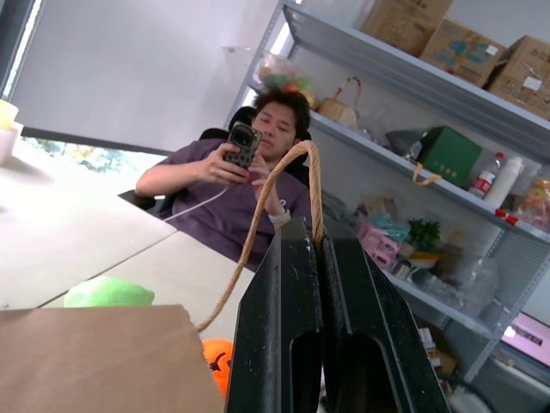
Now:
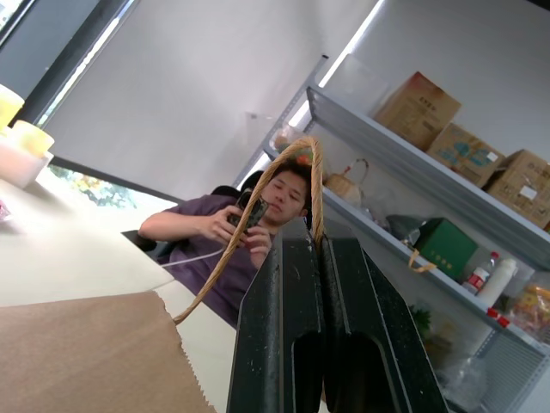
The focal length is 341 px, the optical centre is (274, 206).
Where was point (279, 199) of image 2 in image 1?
[269, 133]
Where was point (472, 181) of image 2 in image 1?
[471, 81]
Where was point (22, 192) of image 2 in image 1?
[2, 169]
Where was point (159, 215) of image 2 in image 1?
[153, 170]
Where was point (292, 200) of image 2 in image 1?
[282, 132]
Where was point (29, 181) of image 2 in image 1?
[4, 156]
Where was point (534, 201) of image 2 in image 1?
[538, 92]
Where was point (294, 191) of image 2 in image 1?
[282, 122]
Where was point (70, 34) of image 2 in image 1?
out of view
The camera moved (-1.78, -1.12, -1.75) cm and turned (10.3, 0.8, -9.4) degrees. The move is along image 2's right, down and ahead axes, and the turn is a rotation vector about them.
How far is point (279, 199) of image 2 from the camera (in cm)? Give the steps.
In image 1: (269, 133)
Lens distortion: small
Corrected for the turn = (269, 133) rotated by (-10.3, -0.8, 9.4) degrees = (271, 195)
Disparity in x = 271 − 279 = -8 px, too small to triangulate
Estimated depth ≈ 108.1 cm
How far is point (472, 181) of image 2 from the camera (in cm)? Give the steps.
In image 1: (471, 81)
Lens distortion: small
Corrected for the turn = (471, 81) rotated by (-10.3, -0.8, 9.4) degrees = (469, 179)
Disparity in x = 469 − 472 = -3 px, too small to triangulate
Estimated depth ≈ 138.9 cm
